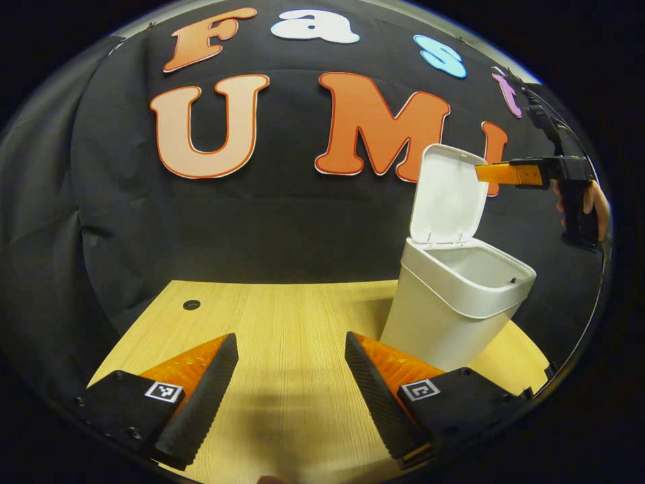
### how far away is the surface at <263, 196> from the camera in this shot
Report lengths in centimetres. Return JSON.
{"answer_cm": 47.5}

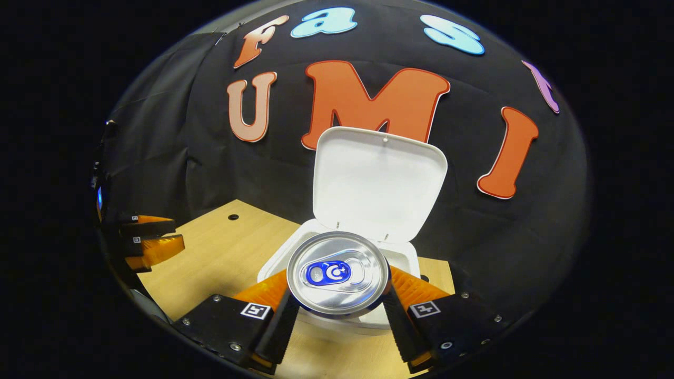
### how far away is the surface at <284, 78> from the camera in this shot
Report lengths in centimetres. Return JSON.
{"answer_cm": 36.0}

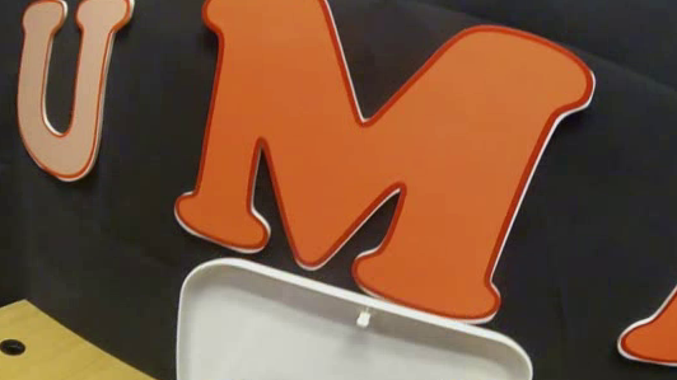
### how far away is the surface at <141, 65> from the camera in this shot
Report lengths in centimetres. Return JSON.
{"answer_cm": 39.0}

